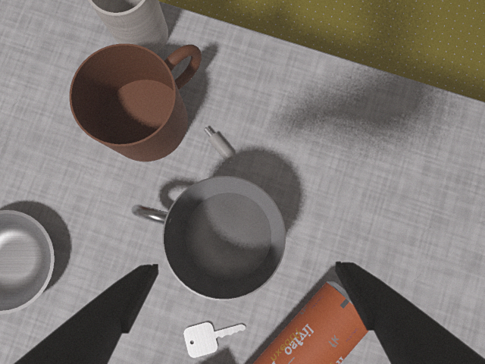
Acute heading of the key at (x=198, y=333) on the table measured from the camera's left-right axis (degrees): 15 degrees
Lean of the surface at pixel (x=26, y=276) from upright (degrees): 89 degrees
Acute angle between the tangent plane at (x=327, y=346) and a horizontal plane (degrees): 5 degrees
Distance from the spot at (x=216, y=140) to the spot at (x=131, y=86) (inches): 4.0 inches
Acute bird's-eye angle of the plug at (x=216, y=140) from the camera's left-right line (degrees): 50 degrees
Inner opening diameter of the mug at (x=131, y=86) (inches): 3.3 inches
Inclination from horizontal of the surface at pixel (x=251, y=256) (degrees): 0 degrees
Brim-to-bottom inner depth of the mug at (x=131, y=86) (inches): 2.8 inches
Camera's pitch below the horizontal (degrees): 83 degrees
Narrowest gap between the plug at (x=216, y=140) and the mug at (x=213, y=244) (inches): 1.1 inches
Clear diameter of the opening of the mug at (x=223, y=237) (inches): 3.6 inches
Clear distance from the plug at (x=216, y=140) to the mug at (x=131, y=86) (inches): 0.7 inches
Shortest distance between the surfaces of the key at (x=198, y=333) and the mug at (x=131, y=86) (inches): 6.4 inches
